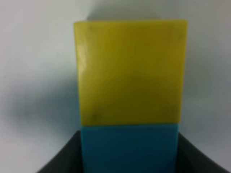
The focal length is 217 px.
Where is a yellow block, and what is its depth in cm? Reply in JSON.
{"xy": [130, 72], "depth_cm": 8.7}
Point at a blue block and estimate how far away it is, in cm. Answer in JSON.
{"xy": [130, 148], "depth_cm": 9.6}
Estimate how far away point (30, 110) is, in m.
0.124
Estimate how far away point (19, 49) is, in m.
0.115
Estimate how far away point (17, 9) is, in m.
0.109
